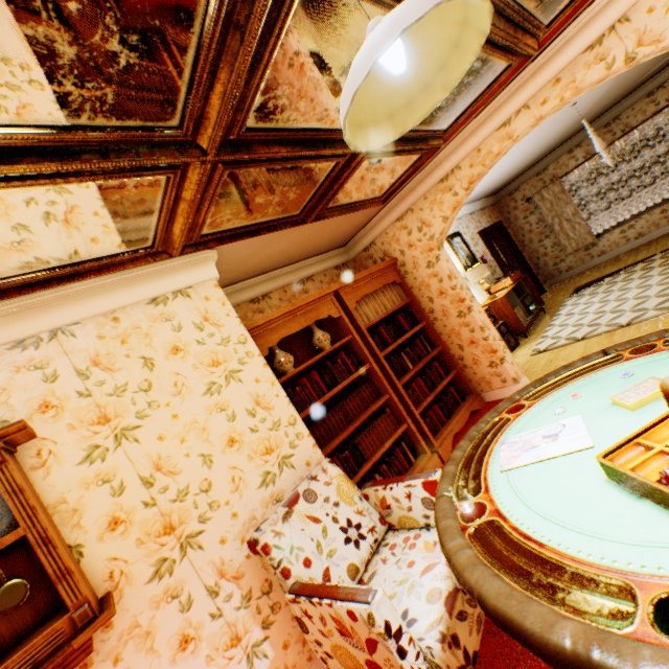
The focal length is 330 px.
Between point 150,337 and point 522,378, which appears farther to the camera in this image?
point 522,378

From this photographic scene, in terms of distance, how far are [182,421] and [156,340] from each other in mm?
632

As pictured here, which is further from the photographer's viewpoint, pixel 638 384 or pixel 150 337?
pixel 150 337

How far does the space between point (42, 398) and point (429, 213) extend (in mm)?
4323

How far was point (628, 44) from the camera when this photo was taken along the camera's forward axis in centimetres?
275

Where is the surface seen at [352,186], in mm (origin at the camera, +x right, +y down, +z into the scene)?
(184, -1488, 3365)

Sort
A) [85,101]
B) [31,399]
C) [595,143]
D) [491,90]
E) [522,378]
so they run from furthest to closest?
[595,143] → [522,378] → [491,90] → [31,399] → [85,101]

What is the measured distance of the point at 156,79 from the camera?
131cm

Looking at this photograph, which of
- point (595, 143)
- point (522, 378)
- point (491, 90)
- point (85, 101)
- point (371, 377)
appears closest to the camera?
point (85, 101)

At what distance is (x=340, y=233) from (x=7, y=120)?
12.4ft

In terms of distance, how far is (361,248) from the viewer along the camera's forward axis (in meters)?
5.31

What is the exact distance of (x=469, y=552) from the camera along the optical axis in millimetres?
1050

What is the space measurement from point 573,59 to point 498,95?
627 millimetres

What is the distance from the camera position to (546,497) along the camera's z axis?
110 centimetres

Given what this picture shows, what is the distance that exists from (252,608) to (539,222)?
1101 cm

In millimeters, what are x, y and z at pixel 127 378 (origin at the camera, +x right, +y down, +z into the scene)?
(-1415, 303, 2281)

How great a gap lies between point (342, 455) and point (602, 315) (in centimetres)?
498

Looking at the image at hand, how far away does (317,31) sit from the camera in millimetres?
1518

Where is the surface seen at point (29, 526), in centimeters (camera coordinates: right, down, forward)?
(-143, 90, 156)

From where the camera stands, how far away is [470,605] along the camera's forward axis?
1.66 metres

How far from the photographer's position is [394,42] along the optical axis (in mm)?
785

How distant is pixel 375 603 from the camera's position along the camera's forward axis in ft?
4.74

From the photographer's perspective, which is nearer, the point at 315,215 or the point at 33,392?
the point at 33,392
